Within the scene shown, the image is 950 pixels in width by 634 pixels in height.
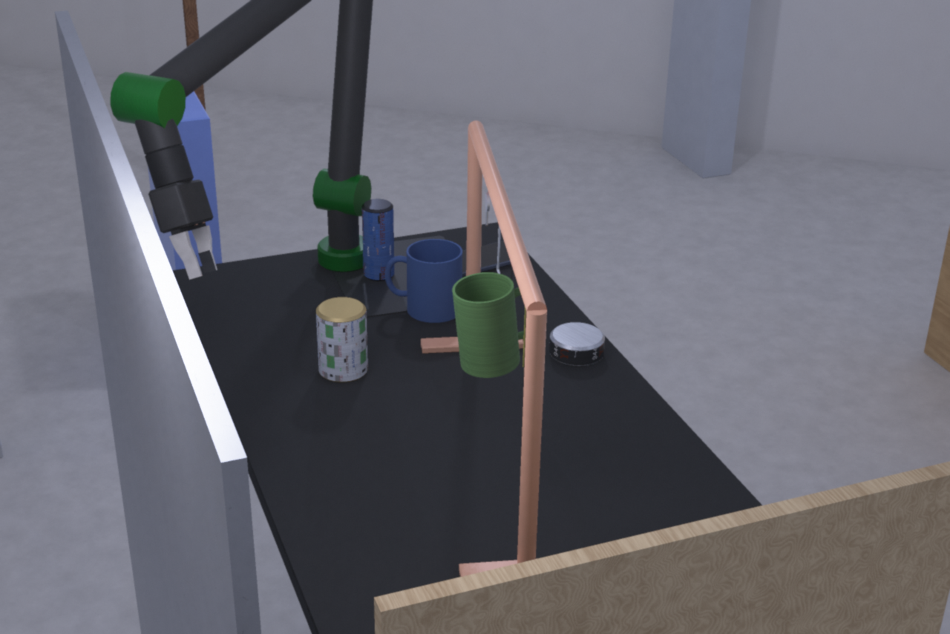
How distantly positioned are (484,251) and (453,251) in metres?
0.20

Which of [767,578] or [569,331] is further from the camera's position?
[569,331]

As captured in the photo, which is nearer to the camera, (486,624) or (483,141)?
(486,624)

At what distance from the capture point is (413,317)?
2.18 metres

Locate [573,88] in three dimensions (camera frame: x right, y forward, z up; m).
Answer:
(0.386, 5.265, 0.896)

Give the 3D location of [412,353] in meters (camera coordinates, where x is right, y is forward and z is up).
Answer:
(-0.098, 2.087, -0.056)

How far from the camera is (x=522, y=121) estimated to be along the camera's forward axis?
5387 mm

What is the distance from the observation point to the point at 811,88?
5.01 metres

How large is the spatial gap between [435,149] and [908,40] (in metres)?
1.77

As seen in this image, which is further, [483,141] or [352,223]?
[352,223]

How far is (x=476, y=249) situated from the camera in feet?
6.60

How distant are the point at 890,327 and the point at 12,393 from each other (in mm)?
2488

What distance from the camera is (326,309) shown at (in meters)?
1.98

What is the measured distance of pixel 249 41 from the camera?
1.98m

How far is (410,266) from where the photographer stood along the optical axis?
2143 millimetres

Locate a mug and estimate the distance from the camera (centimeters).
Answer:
(429, 278), 212.9 centimeters

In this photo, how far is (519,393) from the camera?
1.99m

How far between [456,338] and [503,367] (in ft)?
1.53
